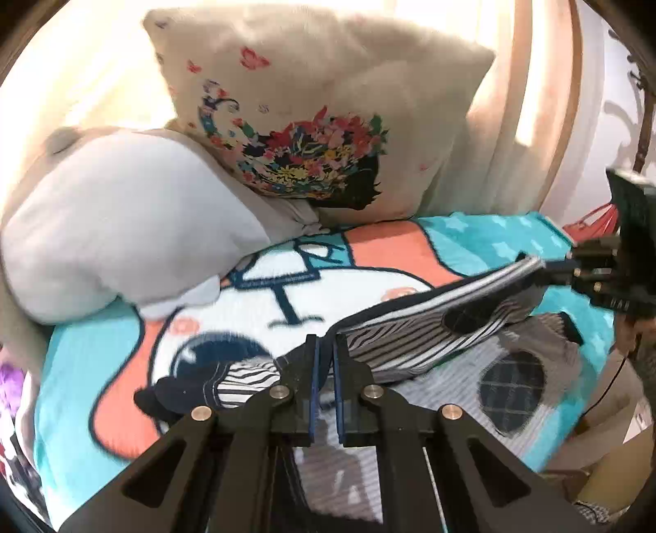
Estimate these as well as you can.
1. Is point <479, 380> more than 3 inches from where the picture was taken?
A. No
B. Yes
B. Yes
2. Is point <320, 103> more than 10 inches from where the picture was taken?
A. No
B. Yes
A. No
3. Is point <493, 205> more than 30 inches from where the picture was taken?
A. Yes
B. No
B. No
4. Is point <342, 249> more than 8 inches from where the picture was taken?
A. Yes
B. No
A. Yes
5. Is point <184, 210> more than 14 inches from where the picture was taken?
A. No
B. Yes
A. No
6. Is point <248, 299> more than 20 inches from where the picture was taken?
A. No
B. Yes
A. No
